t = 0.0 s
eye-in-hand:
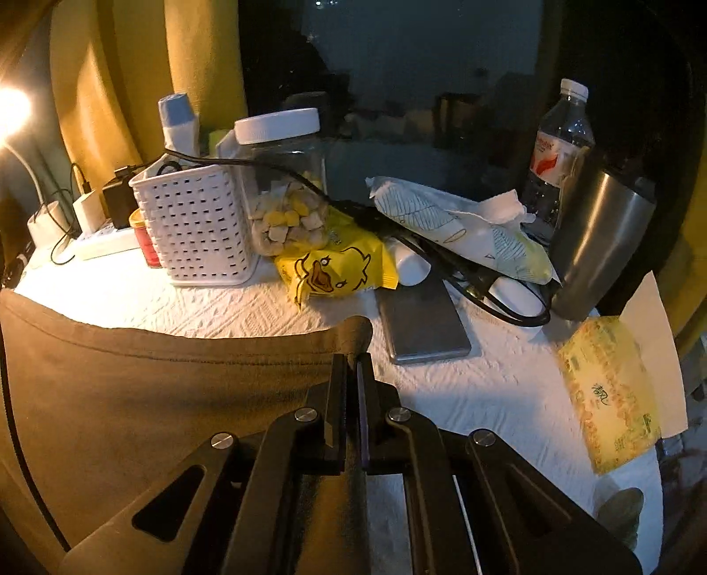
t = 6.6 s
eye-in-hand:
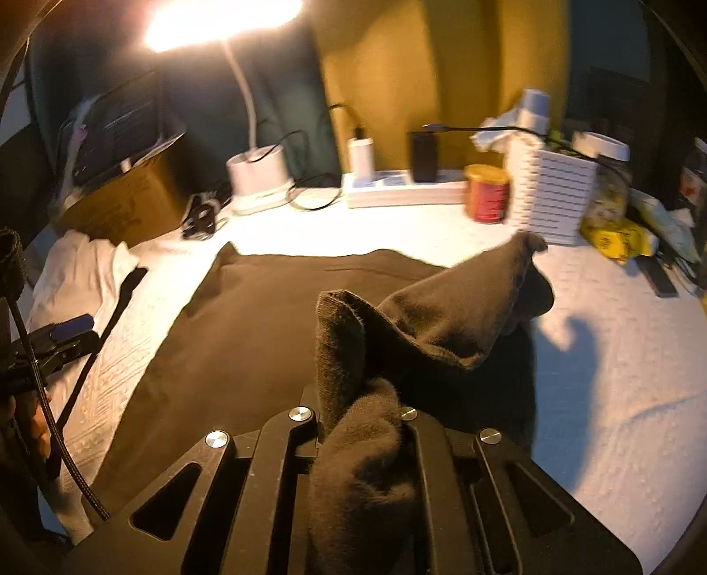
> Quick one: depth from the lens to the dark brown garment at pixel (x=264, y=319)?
That's 21.4 cm.
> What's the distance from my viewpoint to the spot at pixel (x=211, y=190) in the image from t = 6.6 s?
Around 45.0 cm.
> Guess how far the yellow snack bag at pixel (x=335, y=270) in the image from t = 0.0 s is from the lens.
Somewhere near 20.7 cm.
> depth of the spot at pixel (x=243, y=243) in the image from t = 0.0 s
The spot at pixel (x=243, y=243) in the image from t = 0.0 s sits about 22.4 cm away.
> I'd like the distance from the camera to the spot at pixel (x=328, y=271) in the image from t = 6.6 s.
The spot at pixel (x=328, y=271) in the image from t = 6.6 s sits about 24.9 cm away.
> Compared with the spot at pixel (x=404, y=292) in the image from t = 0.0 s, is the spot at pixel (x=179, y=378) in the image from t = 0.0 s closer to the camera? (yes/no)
yes
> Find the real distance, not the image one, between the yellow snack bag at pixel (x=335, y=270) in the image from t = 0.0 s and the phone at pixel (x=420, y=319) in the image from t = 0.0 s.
Looks like 7.6 cm.
